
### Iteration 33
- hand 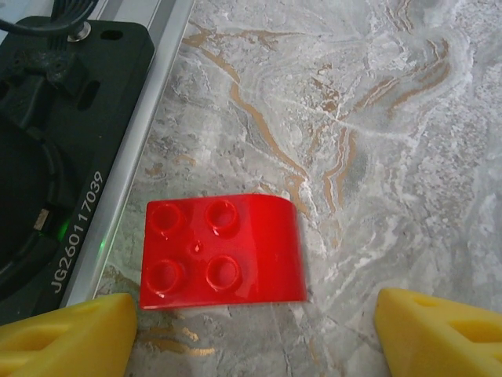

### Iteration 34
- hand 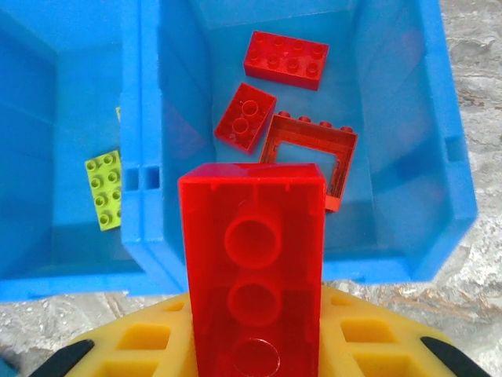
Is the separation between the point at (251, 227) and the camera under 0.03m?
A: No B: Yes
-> A: No
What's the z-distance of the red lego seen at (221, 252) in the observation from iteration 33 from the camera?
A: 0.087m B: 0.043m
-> A: 0.087m
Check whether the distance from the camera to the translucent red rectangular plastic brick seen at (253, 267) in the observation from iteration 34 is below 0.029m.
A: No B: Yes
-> A: No
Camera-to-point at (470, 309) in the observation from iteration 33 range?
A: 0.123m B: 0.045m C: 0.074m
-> C: 0.074m
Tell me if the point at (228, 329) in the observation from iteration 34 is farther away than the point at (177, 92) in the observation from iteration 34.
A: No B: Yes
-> A: No
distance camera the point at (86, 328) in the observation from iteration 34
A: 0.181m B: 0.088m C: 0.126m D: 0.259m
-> D: 0.259m
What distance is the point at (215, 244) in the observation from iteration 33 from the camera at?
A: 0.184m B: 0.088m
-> B: 0.088m
